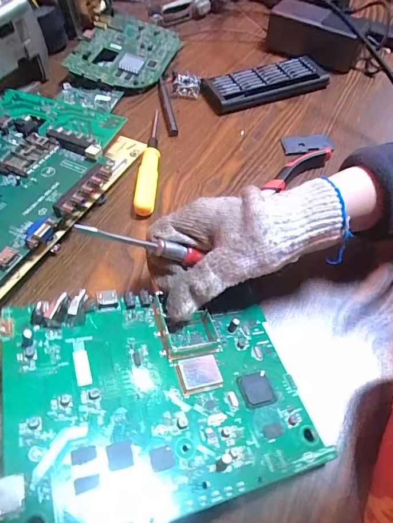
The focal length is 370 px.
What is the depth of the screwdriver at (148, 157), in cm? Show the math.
Edge pixels: (157, 109), (141, 217)
Actual size across the line of sight ≈ 11.8 cm
Size in pixels = √((157 - 141)² + (217 - 109)²) = 109 px
Depth = focal length × actual size / size in pixels = 370 × 11.8 / 109 = 40.1 cm
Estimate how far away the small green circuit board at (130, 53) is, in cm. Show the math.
Edge pixels: (63, 65), (181, 42)
Actual size across the line of sight ≈ 16.2 cm
Size in pixels = √((181 - 63)² + (65 - 42)²) = 120 px
Depth = focal length × actual size / size in pixels = 370 × 16.2 / 120 = 50.0 cm
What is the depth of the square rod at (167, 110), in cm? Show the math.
Edge pixels: (159, 78), (174, 136)
Actual size across the line of sight ≈ 7.4 cm
Size in pixels = √((174 - 159)² + (136 - 78)²) = 60 px
Depth = focal length × actual size / size in pixels = 370 × 7.4 / 60 = 45.6 cm
